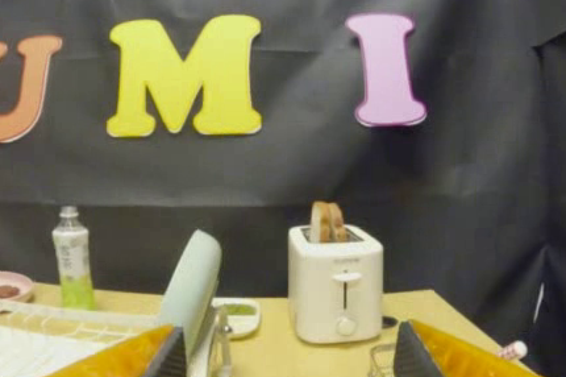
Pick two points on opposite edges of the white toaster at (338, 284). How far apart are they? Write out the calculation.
True span ≈ 12.8 cm
Endpoints: (288, 284), (382, 284)
Apparent span = 382 − 288 = 94 px
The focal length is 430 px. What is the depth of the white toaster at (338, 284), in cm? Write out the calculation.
Distance = focal length × true span / apparent span = 430 × 12.8 / 94 = 58.6 cm
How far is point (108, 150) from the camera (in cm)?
86.8
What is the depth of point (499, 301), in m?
0.92
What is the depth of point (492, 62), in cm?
95.3
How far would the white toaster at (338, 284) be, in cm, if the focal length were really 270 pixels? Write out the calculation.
Distance = focal length × true span / apparent span = 270 × 12.8 / 94 = 36.8 cm
